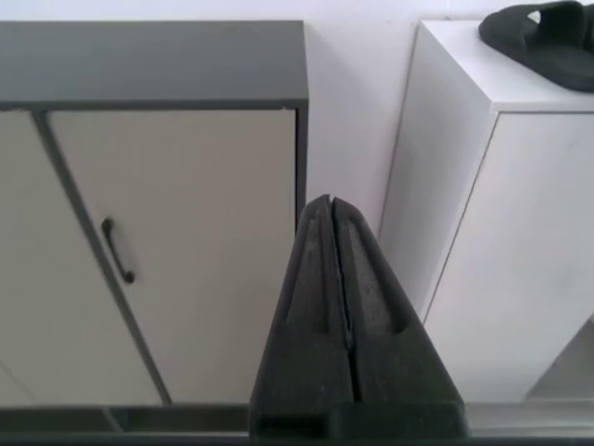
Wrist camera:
Operator: Locate a dark cabinet and estimate the distance from the camera (centimeters). It may not be in the frame, in which case answer N/A.
Robot: (102, 74), 42.0 cm
